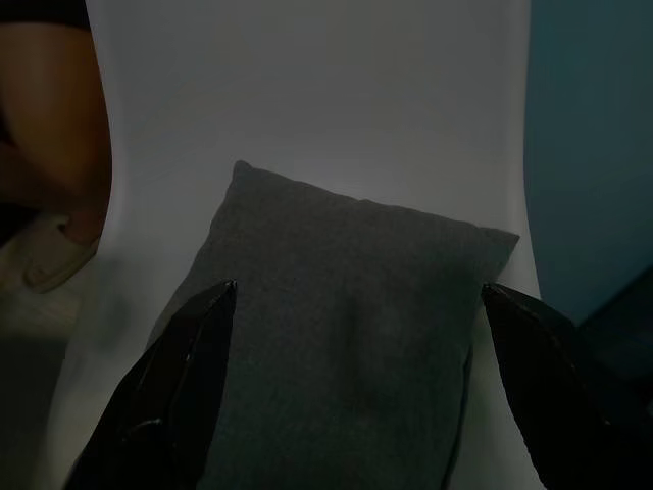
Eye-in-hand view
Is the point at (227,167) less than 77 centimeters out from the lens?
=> yes
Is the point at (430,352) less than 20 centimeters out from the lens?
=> no
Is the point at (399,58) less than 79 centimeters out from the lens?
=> yes
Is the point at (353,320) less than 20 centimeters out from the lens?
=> no
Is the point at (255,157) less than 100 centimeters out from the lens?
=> yes
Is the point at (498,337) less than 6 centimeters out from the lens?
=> no
